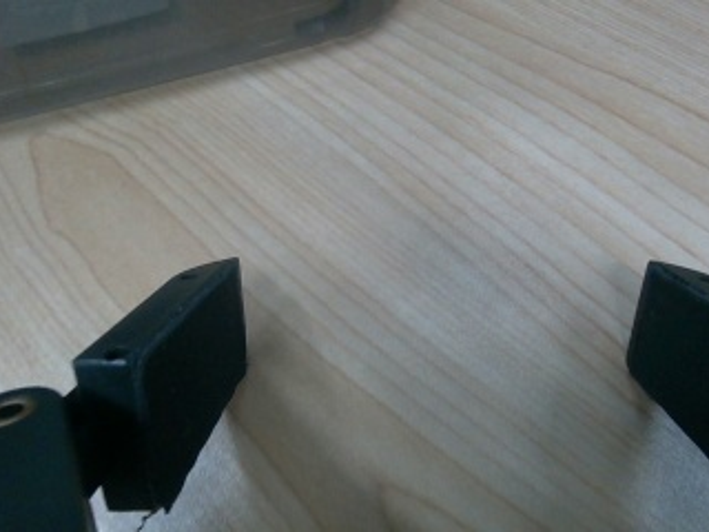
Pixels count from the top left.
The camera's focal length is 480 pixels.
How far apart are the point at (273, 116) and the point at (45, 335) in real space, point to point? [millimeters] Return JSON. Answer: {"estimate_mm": 77}
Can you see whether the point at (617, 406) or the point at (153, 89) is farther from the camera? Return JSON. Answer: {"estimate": "point at (153, 89)"}
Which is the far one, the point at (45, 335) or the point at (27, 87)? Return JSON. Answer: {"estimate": "point at (27, 87)"}
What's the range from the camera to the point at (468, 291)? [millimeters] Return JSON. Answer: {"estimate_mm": 106}
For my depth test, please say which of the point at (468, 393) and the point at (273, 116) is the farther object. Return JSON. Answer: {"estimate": "point at (273, 116)"}
